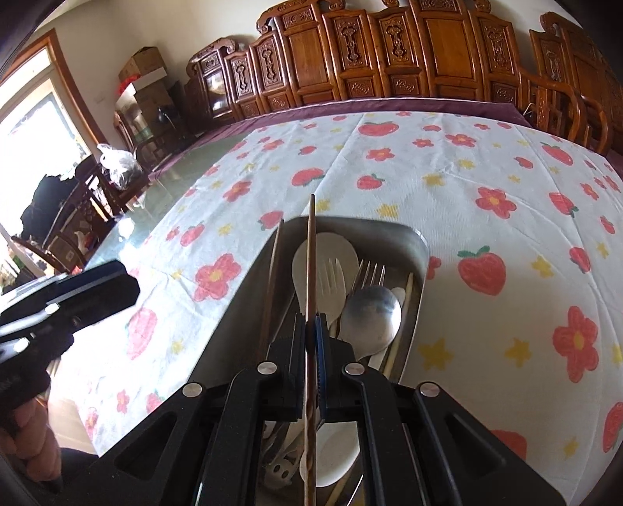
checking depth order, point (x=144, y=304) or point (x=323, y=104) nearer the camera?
point (x=144, y=304)
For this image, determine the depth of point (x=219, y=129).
136.1 cm
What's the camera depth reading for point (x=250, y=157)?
47.2 cm
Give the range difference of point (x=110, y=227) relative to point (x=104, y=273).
78.0 cm
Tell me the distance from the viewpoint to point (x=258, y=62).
100.2 cm
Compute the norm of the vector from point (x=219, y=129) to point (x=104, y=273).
162.9 cm
